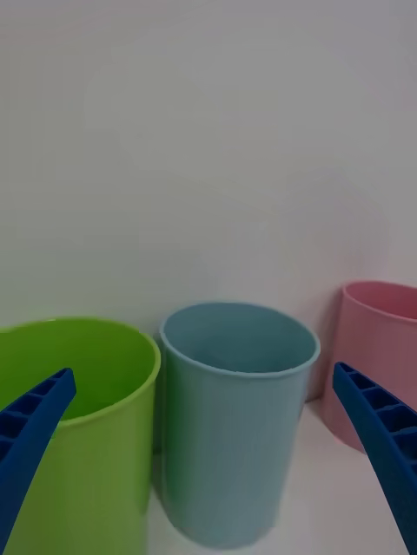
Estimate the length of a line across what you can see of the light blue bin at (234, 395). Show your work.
Physical size ≈ 13.9 cm
Opposite edges: (162, 425), (296, 425)
Apparent size = 296 − 162 = 134 px
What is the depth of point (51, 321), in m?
0.356
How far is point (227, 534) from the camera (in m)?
0.355
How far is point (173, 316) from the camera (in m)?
0.395
